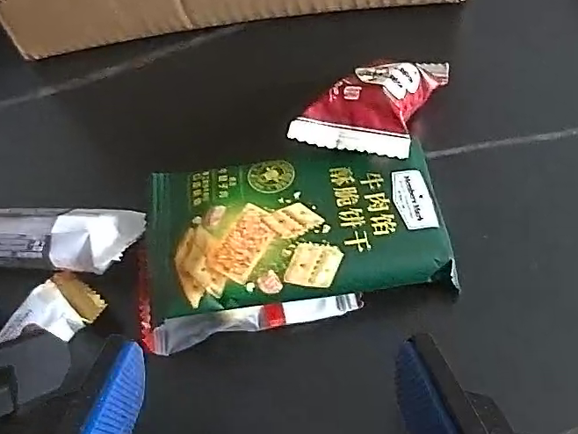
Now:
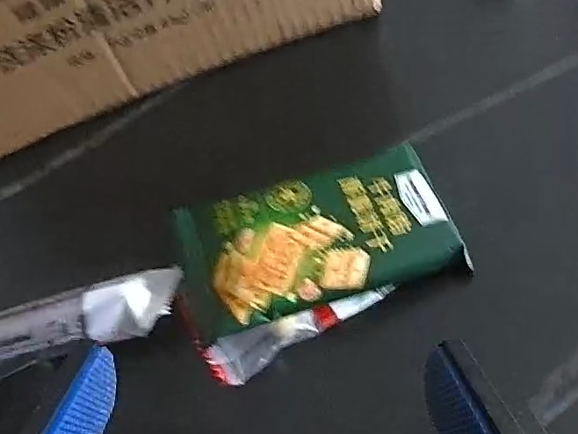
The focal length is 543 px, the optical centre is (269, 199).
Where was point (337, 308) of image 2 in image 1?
[292, 309]
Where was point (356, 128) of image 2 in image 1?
hidden
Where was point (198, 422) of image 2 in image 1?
hidden
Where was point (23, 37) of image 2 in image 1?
out of view
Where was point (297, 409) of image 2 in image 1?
[212, 401]
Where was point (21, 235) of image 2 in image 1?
[38, 139]
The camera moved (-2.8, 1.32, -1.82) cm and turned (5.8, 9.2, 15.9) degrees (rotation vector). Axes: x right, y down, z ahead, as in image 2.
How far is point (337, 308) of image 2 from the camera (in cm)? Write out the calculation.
Match in image 1: (292, 309)
Lens distortion: small
Corrected for the turn = (292, 309) rotated by (-5.8, -9.2, -15.9) degrees = (243, 369)
Parallax in x = 243 - 337 = -94 px
Pixels from centre = 243 - 269 = -26 px
Depth = (focal length * move right - pixels from centre * move ahead) / parallax = (543 * (-2.8) - (-26) * (-1.82)) / (-94) = (-1520.4 - 47.32) / (-94) = -1567.72 / (-94) = 16.7 cm
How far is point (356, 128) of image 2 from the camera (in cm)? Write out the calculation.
Match in image 1: hidden, so can't triangulate
Depth: about 21.4 cm
